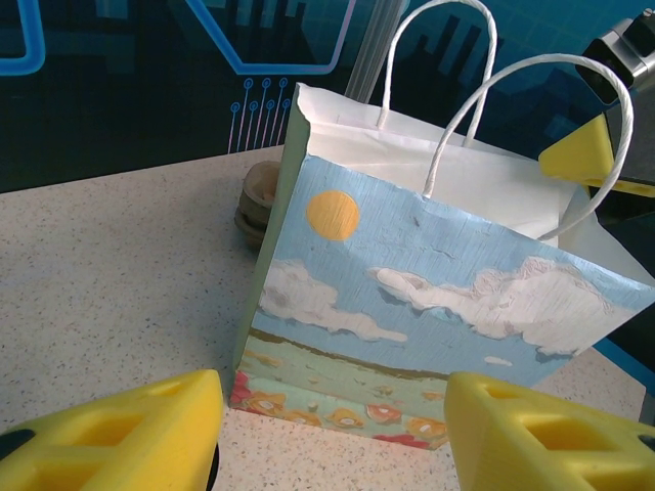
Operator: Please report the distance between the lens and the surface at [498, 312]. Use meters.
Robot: Along the camera's viewing axis, the surface at [498, 312] is 0.249 m out.
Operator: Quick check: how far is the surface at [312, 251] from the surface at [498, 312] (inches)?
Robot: The 3D distance between the surface at [312, 251] and the surface at [498, 312] comes to 4.8 in.
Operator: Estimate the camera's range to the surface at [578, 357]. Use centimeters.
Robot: Relative to the camera, the surface at [578, 357] sits at a depth of 56.5 cm.
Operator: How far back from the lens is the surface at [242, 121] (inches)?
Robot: The estimated depth of the surface at [242, 121] from the camera is 26.5 in.
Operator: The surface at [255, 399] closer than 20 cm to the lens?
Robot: No
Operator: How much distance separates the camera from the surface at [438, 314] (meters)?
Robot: The z-distance from the camera to the surface at [438, 314] is 0.257 m.
